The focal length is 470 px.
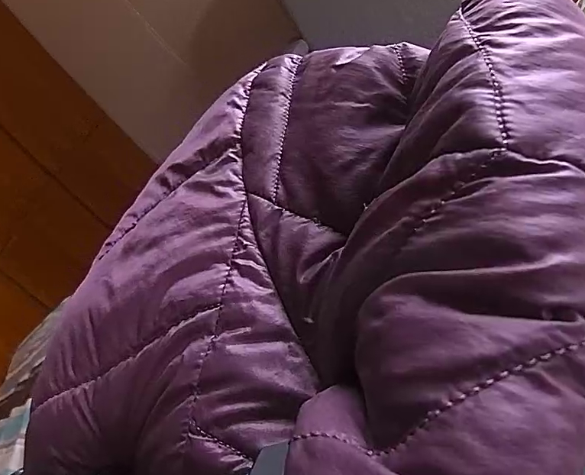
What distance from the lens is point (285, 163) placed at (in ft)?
0.477

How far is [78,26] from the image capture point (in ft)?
4.922

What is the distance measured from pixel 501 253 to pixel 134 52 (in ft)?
5.714

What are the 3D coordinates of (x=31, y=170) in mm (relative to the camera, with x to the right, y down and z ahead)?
(-921, -250, 1438)

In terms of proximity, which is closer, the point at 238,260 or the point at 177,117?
the point at 238,260

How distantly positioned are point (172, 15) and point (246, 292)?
1562mm

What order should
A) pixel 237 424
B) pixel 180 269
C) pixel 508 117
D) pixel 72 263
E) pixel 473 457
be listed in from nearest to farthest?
pixel 473 457 → pixel 508 117 → pixel 237 424 → pixel 180 269 → pixel 72 263

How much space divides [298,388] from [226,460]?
28mm

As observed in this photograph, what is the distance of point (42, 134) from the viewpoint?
1503 mm

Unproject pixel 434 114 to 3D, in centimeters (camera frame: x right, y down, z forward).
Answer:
(3.1, -2.9, 10.2)

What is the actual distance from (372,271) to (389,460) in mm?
39

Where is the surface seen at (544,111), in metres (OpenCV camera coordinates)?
(0.051, -0.028, 0.086)

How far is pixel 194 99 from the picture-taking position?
64.57 inches

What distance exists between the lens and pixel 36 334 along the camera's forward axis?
0.965 metres

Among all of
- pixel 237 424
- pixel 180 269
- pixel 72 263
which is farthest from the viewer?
pixel 72 263

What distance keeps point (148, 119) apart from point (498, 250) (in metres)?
1.841

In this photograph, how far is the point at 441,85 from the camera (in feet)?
0.346

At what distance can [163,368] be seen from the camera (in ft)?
0.431

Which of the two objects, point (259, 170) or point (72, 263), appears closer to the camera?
point (259, 170)

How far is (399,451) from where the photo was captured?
6.9 cm

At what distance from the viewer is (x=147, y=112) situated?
5.654 ft

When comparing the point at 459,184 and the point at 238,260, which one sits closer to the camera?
the point at 459,184

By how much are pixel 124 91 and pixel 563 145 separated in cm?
182.9
